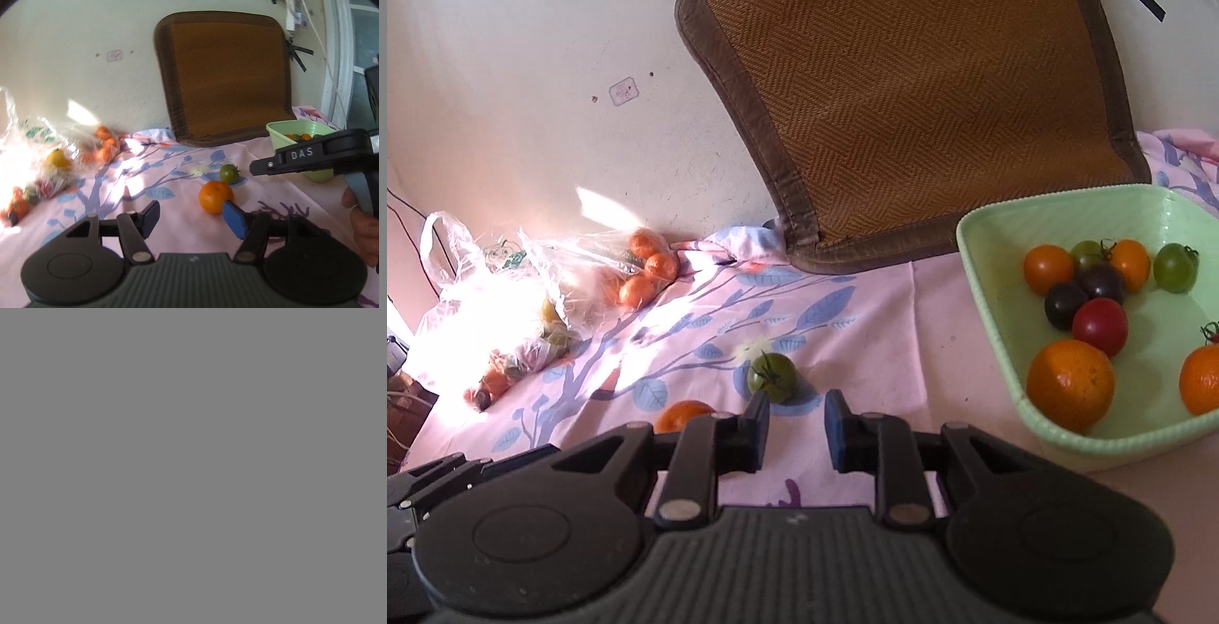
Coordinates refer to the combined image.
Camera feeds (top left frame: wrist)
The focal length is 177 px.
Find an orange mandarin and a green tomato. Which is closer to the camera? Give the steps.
Orange mandarin: at (214, 196), depth ≈ 19.2 cm
Green tomato: at (228, 173), depth ≈ 23.3 cm
Comparison: 19.2 < 23.3
Answer: orange mandarin
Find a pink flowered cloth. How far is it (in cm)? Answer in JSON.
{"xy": [180, 165], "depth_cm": 29.9}
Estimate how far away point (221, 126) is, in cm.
43.6
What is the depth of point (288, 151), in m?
0.151
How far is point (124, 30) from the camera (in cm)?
27.8
